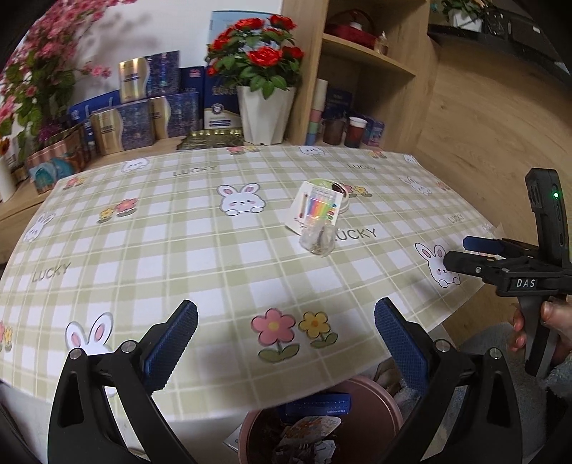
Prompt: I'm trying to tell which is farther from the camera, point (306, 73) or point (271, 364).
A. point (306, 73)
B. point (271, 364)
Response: A.

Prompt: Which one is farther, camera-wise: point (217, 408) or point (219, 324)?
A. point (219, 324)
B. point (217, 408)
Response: A.

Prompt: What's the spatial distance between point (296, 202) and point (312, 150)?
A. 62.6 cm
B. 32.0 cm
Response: B.

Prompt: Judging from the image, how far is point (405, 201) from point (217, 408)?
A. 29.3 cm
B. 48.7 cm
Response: B.

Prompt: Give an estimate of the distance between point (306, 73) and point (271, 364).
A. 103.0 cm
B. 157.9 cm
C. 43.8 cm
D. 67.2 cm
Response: D.

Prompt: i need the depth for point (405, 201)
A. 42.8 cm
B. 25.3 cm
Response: A.

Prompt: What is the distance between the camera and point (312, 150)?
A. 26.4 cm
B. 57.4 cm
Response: B.

